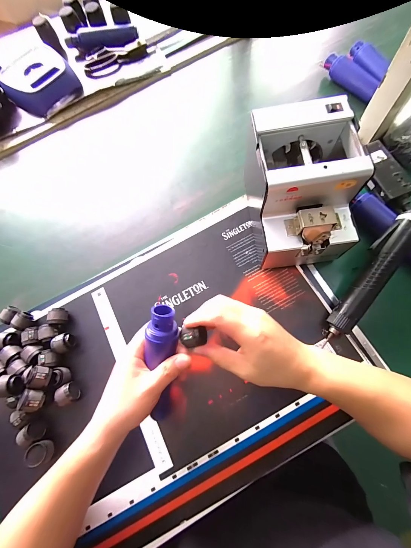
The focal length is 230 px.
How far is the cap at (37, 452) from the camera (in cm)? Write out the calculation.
Endpoints: (24, 453), (53, 453)
Real span ~ 4.1 cm
Span in the image = 53 - 24 = 29 px
Distance = focal length * real span / span in the image = 230 * 4.1 / 29 = 32.5 cm
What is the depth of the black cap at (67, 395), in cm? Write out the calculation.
Endpoints: (53, 400), (79, 388)
Real span ~ 4.3 cm
Span in the image = sqrt((79 - 53)**2 + (400 - 388)**2) = 29 px
Distance = focal length * real span / span in the image = 230 * 4.3 / 29 = 34.1 cm
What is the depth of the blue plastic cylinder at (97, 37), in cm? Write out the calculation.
Endpoints: (65, 42), (138, 36)
Real span ~ 19.4 cm
Span in the image = sqrt((138 - 65)**2 + (42 - 36)**2) = 73 px
Distance = focal length * real span / span in the image = 230 * 19.4 / 73 = 61.1 cm
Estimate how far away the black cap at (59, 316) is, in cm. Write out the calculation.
Endpoints: (46, 316), (69, 316)
Real span ~ 3.8 cm
Span in the image = 69 - 46 = 23 px
Distance = focal length * real span / span in the image = 230 * 3.8 / 23 = 38.0 cm
